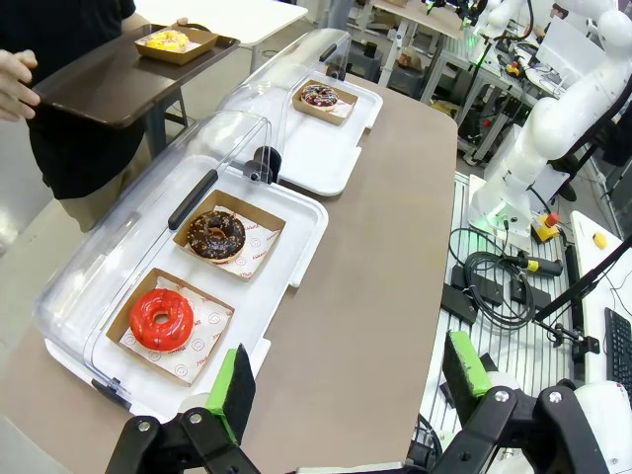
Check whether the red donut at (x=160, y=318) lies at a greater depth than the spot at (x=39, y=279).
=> no
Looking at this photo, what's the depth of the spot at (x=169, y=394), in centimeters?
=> approx. 41.7 cm
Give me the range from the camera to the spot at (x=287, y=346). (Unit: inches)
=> approx. 20.1 in
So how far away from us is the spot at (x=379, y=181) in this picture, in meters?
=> approx. 0.764 m
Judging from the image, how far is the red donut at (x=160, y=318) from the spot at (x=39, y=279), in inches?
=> approx. 52.5 in
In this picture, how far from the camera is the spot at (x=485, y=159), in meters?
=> approx. 2.598 m
